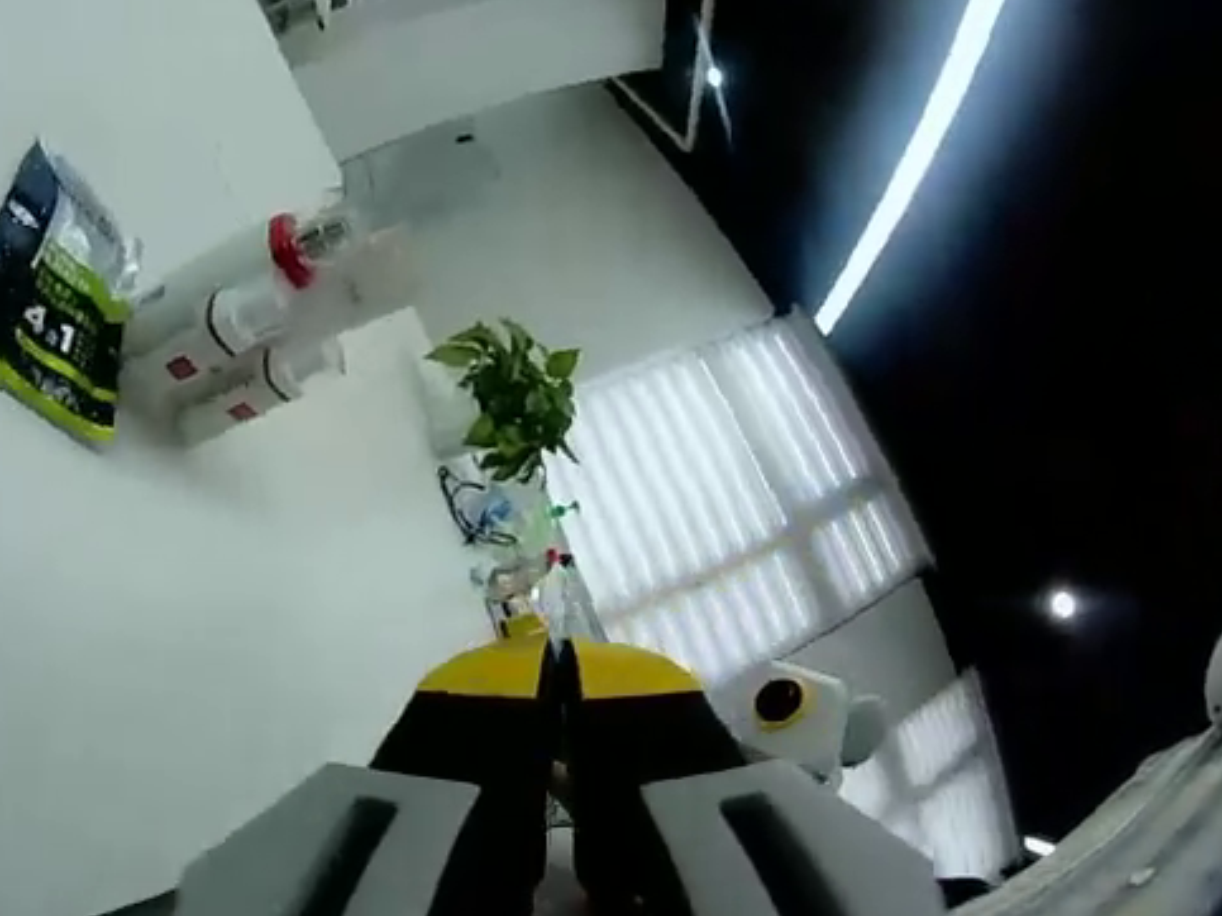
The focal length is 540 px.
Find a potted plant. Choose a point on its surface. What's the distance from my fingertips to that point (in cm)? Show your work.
Where the fingertips would meet: at (543, 600), depth ≈ 12.4 cm
Potted plant: at (519, 383), depth ≈ 113.5 cm
Ahead = object depth - fingertip depth = 113.5 - 12.4 = 101.1 cm
Right of the fingertips ≈ -7.0 cm
Down from the fingertips ≈ -7.2 cm
Distance = sqrt(ahead^2 + right^2 + down^2) = sqrt(101.1^2 + (-7.0)^2 + (-7.2)^2) = 101.6 cm
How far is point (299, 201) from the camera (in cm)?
71.0
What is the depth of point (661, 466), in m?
2.621
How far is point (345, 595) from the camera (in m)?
0.428
